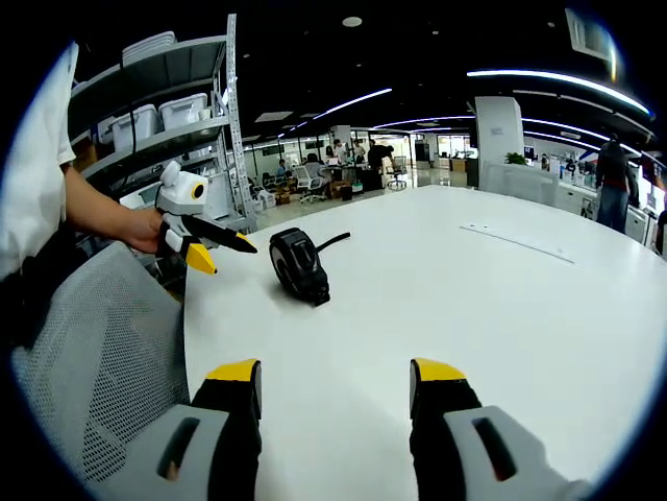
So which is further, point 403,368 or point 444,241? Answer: As for point 403,368 and point 444,241, the farther away is point 444,241.
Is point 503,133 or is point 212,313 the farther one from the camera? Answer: Comparing point 503,133 with point 212,313, the object at greater depth is point 503,133.
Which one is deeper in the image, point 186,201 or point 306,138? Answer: Ranking point 306,138 and point 186,201 by depth, the farther comes out as point 306,138.
